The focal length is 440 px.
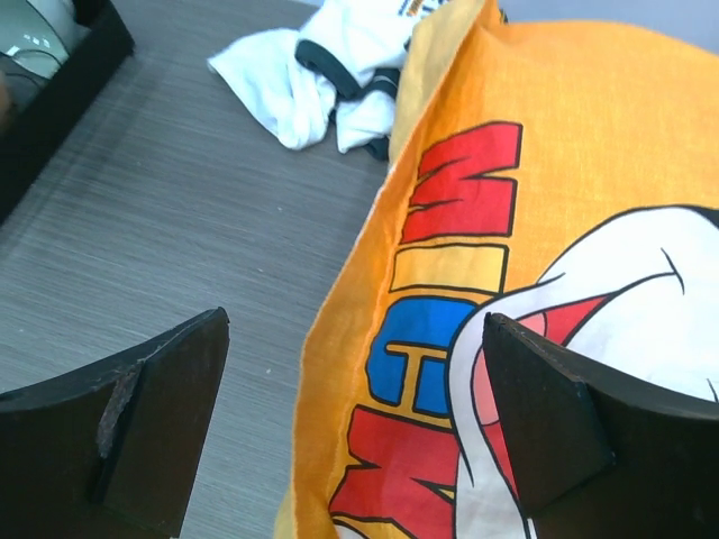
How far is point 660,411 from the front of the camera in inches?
2.57

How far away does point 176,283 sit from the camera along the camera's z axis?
39.4 centimetres

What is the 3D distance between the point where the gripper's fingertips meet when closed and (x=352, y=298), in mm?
95

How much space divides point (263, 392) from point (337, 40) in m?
0.325

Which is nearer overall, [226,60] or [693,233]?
[693,233]

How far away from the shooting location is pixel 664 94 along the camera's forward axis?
0.898ft

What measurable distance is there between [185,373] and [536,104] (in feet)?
0.801

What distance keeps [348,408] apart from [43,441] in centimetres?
18.9

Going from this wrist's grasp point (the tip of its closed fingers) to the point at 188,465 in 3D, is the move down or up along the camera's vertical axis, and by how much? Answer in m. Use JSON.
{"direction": "down", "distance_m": 0.034}

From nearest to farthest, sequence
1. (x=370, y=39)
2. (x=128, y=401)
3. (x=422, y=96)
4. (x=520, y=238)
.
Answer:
1. (x=128, y=401)
2. (x=520, y=238)
3. (x=422, y=96)
4. (x=370, y=39)

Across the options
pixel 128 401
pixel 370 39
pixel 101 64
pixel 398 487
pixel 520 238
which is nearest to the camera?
pixel 128 401

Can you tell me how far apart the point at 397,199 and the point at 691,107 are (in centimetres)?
19.3

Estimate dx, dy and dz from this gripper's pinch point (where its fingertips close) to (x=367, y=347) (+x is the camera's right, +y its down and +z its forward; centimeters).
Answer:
(0.7, 2.6, 10.0)

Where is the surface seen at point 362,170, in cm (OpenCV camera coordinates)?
(0.1, -9.8, 43.6)

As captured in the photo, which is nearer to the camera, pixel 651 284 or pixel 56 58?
pixel 651 284

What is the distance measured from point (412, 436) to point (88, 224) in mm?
372

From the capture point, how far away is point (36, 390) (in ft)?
0.258

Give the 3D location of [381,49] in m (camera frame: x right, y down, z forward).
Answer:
(0.019, -0.210, 0.419)

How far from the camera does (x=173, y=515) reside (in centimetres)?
10.7

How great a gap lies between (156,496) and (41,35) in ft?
1.731

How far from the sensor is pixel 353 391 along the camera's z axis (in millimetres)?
243

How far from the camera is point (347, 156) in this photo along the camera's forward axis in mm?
442

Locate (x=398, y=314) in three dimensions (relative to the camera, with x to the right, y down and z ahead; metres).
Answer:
(0.020, 0.025, 0.241)

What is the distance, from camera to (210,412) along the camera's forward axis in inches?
5.24

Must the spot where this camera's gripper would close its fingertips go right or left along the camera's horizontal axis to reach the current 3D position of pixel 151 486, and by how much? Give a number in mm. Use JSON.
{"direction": "left", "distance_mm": 43}

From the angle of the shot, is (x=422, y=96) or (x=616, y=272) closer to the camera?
(x=616, y=272)

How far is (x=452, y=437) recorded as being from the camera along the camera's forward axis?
20.2cm
